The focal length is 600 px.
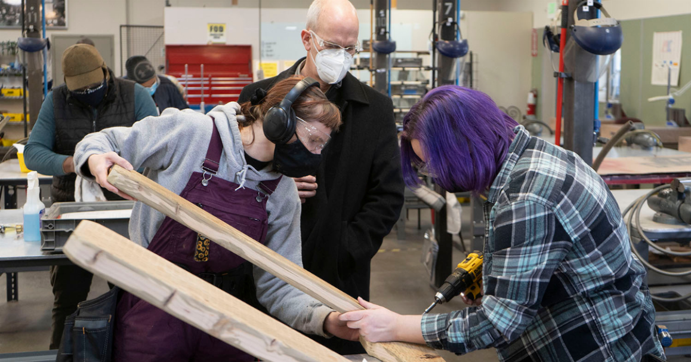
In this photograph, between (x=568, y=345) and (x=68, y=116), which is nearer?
(x=568, y=345)

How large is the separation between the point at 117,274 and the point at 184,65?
30.2 feet

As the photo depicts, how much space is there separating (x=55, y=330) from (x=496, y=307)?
2.27 meters

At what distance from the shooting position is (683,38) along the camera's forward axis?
294 inches

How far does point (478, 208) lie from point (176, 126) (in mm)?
3259

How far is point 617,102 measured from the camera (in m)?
8.64

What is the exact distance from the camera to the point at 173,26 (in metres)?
9.36

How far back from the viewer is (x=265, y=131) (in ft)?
4.54

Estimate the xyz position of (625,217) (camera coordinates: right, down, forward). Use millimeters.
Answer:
(1409, 182, 3031)

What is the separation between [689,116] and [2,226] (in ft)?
24.2

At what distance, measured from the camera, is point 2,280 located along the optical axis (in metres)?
4.70

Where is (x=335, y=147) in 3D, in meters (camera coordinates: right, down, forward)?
(-0.03, -0.10, 1.90)

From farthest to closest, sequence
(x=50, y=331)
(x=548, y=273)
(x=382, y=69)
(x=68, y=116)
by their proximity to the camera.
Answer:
1. (x=382, y=69)
2. (x=50, y=331)
3. (x=68, y=116)
4. (x=548, y=273)

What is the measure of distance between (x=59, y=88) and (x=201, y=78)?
6.36m

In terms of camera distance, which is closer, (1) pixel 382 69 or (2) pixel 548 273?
(2) pixel 548 273

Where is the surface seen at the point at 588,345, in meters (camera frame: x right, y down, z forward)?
(0.48, 0.32, 1.18)

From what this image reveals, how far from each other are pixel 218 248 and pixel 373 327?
0.41 metres

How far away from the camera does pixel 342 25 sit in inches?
72.9

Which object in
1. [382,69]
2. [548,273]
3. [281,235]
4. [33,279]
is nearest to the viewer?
[548,273]

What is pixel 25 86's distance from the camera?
5730 millimetres

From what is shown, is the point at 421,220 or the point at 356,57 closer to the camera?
the point at 421,220

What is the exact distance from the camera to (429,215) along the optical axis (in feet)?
24.3

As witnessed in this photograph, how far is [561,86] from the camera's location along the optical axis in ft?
11.1
